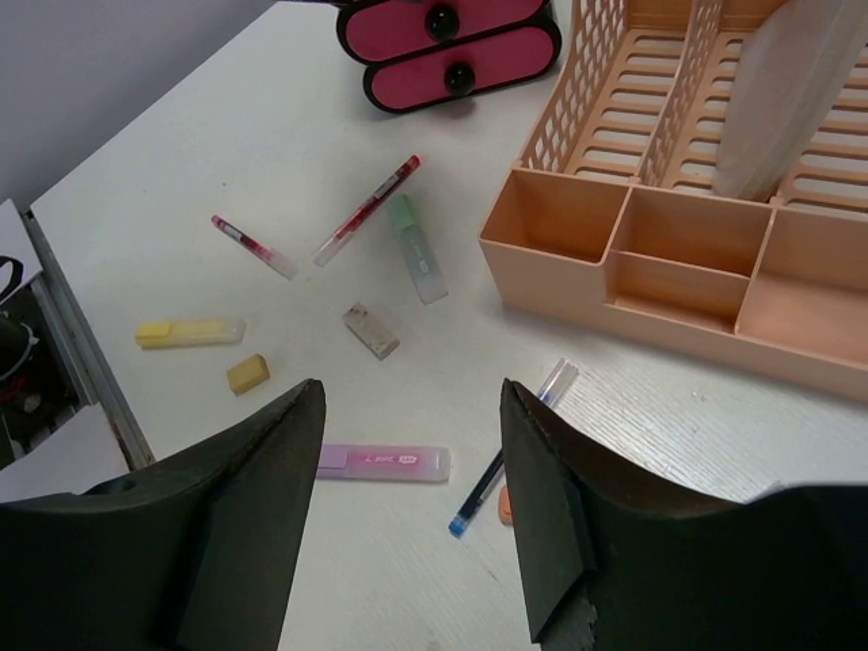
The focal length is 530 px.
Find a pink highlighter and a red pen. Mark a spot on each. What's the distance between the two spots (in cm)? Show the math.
Pink highlighter: pixel (342, 461), depth ≈ 38.6 cm
Red pen: pixel (335, 243), depth ≈ 50.3 cm
Difference in the image plane ≈ 18.0 cm
Depth difference = 50.3 - 38.6 = 11.7 cm
Total distance = √(difference in the image plane² + depth difference²) = √(18.0² + 11.7²) = 21.5 cm
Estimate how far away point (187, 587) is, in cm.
6.8
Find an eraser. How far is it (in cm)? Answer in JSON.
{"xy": [366, 326], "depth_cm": 44.1}
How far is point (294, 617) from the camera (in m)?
0.36
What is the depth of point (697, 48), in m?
0.40
